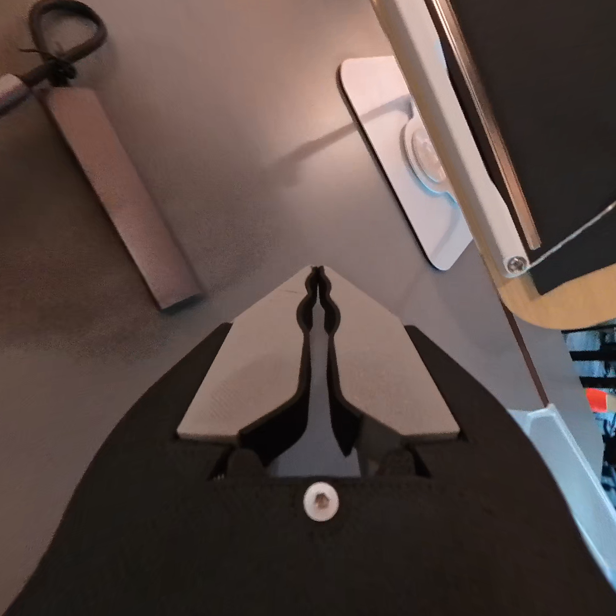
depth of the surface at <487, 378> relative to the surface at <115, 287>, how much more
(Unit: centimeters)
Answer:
18.9 centimeters
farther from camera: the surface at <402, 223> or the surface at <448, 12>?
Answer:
The surface at <402, 223>
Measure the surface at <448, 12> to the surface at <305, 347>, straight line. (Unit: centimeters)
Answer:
22.3 centimeters
